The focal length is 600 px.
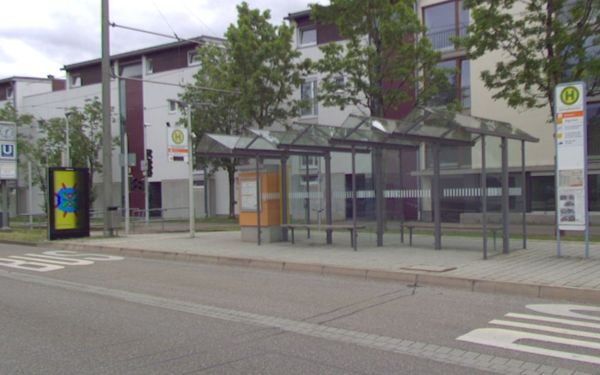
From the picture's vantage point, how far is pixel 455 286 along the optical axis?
29.2 feet

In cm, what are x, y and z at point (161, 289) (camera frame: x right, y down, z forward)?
(-235, 169, 1019)

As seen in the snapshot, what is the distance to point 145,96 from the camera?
4000 cm

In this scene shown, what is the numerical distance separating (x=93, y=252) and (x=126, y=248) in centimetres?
140

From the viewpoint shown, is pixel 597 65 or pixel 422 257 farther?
pixel 597 65

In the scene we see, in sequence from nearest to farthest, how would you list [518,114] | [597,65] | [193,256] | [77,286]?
1. [77,286]
2. [193,256]
3. [597,65]
4. [518,114]

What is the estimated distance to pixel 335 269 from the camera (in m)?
10.6

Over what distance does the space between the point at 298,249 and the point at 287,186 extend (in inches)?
99.7

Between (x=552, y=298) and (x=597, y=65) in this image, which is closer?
(x=552, y=298)

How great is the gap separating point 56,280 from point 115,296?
2830 mm

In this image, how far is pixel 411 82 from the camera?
24.2 m

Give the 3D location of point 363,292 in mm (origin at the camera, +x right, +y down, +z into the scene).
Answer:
(966, 1545, 9057)

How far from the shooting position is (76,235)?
20.1 metres

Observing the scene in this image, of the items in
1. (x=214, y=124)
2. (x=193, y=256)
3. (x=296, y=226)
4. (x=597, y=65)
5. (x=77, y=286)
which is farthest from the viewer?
(x=214, y=124)

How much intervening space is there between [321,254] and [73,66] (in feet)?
121

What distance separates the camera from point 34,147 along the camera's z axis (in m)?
47.9

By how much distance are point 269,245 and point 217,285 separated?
15.2 feet

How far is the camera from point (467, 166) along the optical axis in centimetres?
2752

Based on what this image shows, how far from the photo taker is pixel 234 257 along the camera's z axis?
1263 cm

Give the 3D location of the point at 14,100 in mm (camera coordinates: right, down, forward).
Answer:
(-22779, -6681, 48402)

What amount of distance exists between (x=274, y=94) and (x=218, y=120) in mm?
4614

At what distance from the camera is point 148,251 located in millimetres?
14809

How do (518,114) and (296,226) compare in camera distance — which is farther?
(518,114)
